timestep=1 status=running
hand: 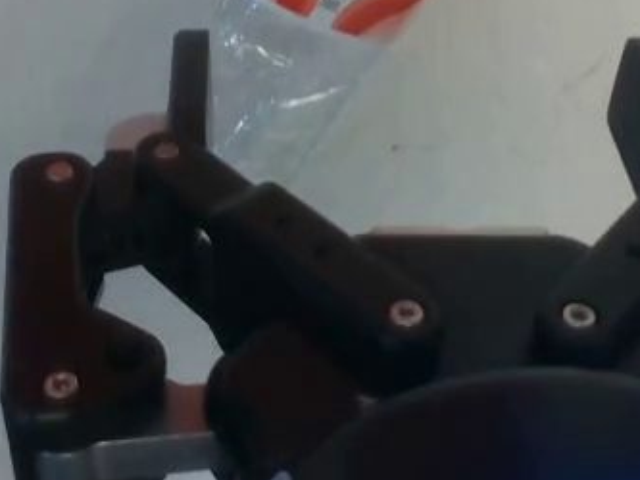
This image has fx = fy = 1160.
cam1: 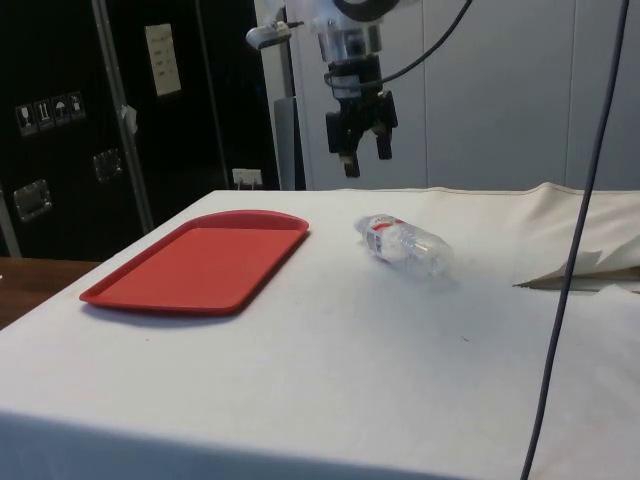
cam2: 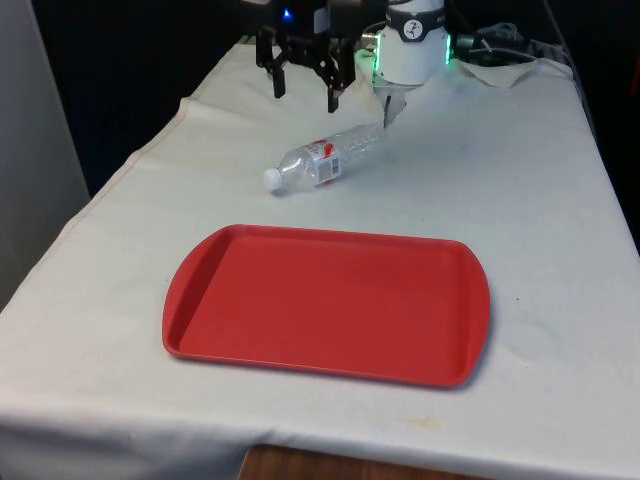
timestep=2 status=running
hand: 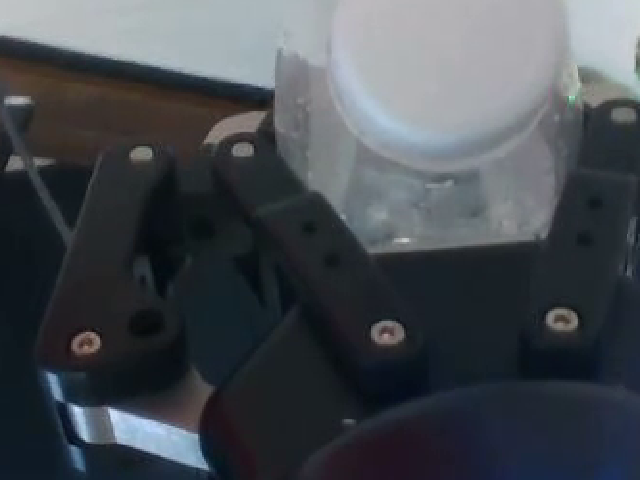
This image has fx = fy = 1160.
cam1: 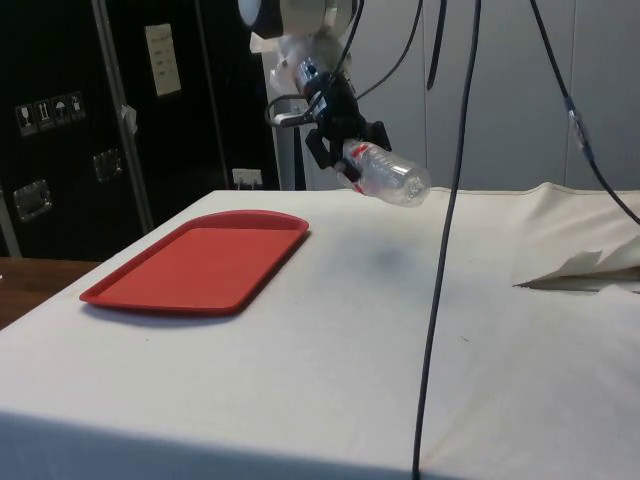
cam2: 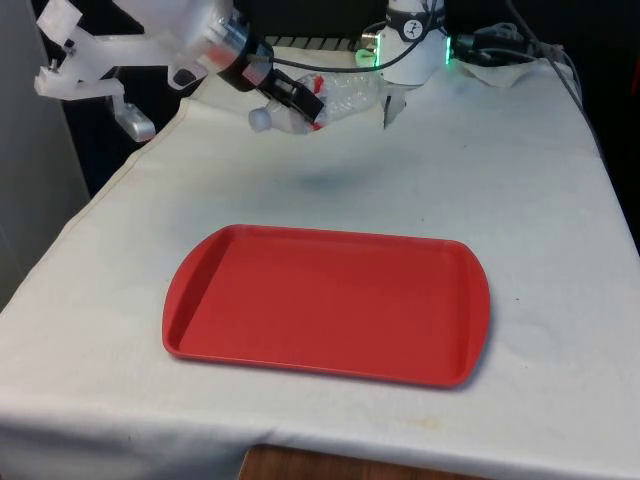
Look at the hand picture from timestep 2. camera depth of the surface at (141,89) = 1.027m
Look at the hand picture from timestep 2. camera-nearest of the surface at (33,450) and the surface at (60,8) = the surface at (60,8)
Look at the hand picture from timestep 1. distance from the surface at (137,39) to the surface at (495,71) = 0.131m
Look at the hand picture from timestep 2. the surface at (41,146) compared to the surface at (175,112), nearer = the surface at (175,112)
